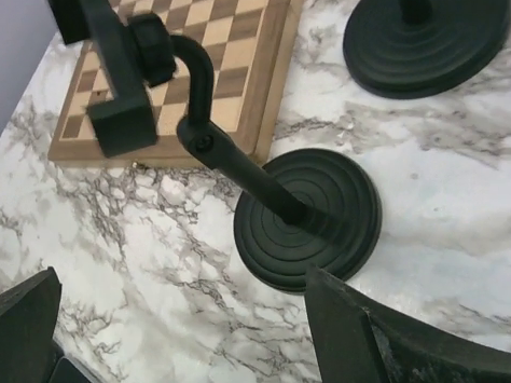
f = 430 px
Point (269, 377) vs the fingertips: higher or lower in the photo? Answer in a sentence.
In the photo, point (269, 377) appears lower than the fingertips.
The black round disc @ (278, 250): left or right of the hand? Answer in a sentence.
The black round disc @ (278, 250) is positioned to the gripper's right.
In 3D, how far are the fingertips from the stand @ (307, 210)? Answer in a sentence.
From the end effector fingertips to the stand @ (307, 210) it is 7.2in.
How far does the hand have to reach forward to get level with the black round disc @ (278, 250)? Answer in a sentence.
Along where the gripper points, the separation between its tips and the black round disc @ (278, 250) is 4.1in.
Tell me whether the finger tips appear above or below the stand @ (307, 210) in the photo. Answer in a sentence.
The finger tips appear below the stand @ (307, 210) in the photo.
